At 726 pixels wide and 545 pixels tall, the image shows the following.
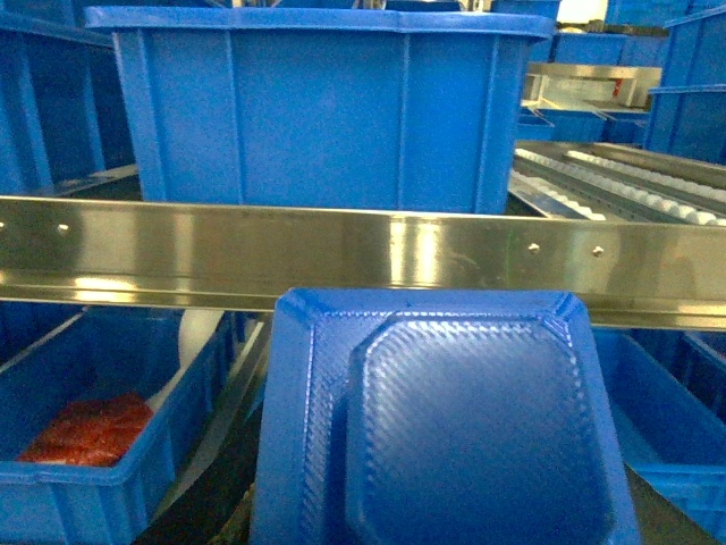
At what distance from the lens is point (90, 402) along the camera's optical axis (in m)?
0.969

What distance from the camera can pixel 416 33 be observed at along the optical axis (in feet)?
1.096

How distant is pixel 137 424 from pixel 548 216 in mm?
849

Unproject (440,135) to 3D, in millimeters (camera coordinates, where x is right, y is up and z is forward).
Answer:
(53, 119, 367)

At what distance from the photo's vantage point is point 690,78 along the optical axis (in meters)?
1.052

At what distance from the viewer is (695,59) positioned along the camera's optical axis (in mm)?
1033

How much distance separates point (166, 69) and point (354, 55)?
0.476ft

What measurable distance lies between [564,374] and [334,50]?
34.0cm

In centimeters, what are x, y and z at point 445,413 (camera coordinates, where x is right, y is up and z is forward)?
(0.9, -1.7, 6.1)

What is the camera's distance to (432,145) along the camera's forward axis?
1.217 ft

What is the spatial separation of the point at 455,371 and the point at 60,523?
2.495ft

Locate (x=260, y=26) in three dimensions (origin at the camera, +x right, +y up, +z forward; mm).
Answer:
(-82, 185, 328)

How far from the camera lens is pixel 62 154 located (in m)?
0.452

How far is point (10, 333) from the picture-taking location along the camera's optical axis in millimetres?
1030

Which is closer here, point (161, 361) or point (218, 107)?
point (218, 107)

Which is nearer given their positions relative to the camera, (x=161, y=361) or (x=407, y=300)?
(x=407, y=300)

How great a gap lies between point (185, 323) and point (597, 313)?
86.3 cm

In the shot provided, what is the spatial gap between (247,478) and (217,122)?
353mm

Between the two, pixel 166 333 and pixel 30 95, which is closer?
pixel 30 95

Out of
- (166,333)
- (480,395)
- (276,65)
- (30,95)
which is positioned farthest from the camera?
(166,333)

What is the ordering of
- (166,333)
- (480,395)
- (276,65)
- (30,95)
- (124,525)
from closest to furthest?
1. (480,395)
2. (276,65)
3. (30,95)
4. (124,525)
5. (166,333)

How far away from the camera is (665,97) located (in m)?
1.125

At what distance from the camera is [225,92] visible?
35.6cm
